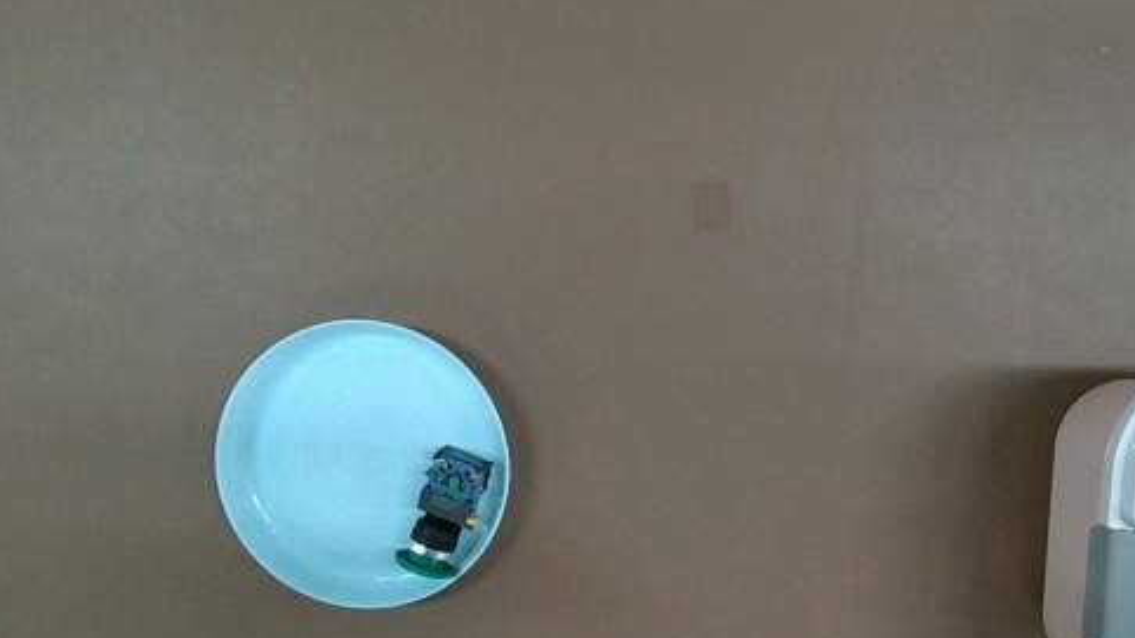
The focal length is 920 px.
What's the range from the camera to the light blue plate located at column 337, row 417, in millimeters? 582 mm
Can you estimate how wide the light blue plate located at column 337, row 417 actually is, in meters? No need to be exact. 0.18 m
